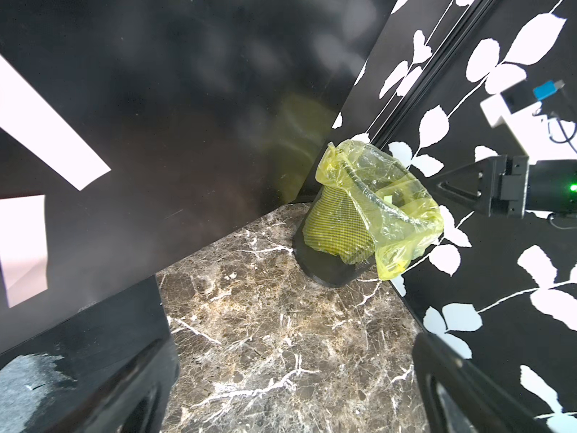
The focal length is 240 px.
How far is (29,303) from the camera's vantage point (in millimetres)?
174

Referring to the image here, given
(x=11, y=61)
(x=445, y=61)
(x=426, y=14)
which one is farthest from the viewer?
(x=445, y=61)

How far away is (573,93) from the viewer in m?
0.47

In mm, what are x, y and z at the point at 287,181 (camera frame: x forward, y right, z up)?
(352, -2, 48)

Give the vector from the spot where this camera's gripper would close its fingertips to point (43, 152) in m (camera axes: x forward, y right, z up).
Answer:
(0.023, -0.122, 0.078)

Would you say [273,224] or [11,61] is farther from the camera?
[273,224]

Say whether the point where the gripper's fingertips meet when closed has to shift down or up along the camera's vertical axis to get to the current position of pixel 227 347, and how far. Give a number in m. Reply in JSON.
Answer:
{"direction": "down", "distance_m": 0.162}

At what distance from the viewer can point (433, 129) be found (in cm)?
66.3

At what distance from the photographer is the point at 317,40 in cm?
20.1

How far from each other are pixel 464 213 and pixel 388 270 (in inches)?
12.04

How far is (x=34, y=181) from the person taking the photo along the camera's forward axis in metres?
0.13

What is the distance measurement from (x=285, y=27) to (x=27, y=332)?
29.5cm

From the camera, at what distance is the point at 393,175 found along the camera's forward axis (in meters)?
0.57

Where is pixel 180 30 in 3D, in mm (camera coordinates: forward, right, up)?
(125, -57, 91)

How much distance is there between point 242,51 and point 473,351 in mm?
831

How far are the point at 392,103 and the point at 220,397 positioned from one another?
0.76 meters

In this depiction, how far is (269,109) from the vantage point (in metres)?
0.22

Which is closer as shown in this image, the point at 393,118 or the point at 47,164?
the point at 47,164

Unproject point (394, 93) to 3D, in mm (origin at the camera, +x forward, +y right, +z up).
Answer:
(661, 294, 319)

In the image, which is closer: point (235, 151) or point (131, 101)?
point (131, 101)

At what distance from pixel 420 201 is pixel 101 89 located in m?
0.55

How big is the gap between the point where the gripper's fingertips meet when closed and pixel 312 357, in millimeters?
435

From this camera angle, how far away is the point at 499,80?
1.790 feet

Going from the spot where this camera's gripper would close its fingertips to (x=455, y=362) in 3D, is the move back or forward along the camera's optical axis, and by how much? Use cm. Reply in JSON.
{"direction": "back", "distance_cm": 1.7}

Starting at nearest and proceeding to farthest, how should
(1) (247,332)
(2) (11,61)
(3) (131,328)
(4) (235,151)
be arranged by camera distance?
(2) (11,61), (4) (235,151), (3) (131,328), (1) (247,332)

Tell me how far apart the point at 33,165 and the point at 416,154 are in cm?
78.8

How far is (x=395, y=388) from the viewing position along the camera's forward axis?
51.4cm
